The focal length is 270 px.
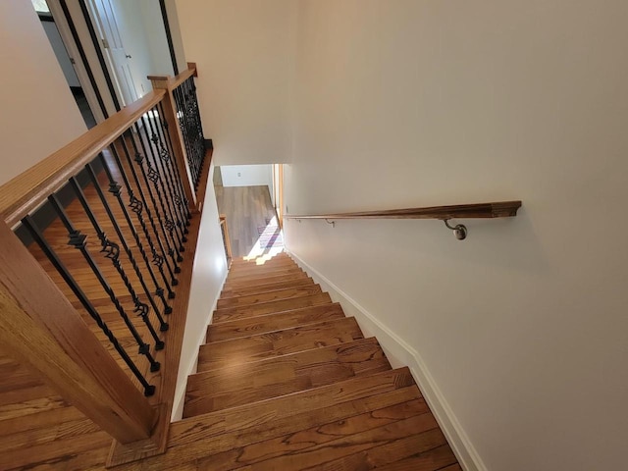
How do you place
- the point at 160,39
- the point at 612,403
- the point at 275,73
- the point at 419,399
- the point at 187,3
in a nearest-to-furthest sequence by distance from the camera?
the point at 612,403, the point at 419,399, the point at 187,3, the point at 275,73, the point at 160,39

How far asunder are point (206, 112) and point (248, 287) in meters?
2.24

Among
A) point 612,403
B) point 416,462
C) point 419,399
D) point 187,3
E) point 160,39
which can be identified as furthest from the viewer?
point 160,39

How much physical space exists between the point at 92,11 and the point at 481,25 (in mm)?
3653

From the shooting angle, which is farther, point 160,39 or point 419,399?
point 160,39

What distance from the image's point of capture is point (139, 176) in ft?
8.39

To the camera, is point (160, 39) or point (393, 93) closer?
point (393, 93)

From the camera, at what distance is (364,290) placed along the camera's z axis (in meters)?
1.75

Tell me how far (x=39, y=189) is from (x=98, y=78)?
3.28 meters

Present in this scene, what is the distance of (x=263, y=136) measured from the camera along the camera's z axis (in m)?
3.69

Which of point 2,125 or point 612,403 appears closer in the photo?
point 612,403

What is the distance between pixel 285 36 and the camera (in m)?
2.98

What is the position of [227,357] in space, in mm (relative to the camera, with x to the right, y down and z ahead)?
(-508, 715, 1556)

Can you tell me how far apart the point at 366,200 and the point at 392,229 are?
305mm

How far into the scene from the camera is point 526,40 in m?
0.62

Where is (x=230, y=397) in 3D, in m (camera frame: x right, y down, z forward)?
(-0.39, 0.76, 1.25)

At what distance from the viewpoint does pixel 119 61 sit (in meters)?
3.15

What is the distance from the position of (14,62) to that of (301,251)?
322 cm

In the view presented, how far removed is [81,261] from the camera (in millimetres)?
1613

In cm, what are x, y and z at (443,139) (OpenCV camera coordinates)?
(45, -33, 92)

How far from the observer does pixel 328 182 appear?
239 cm

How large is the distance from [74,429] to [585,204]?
165 centimetres

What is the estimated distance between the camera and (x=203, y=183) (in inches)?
107
